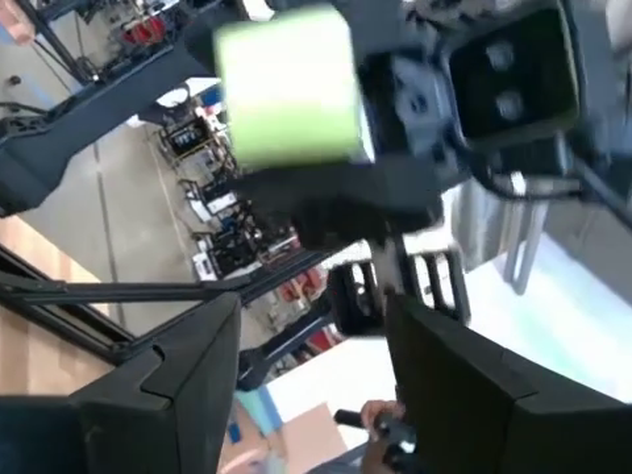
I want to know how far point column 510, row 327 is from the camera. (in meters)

3.28 metres

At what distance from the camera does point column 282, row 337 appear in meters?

0.82 metres

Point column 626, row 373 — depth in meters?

2.99 metres

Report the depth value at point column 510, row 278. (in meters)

3.46 metres

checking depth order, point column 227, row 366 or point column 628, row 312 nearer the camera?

point column 227, row 366

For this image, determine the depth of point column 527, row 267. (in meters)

3.44 metres

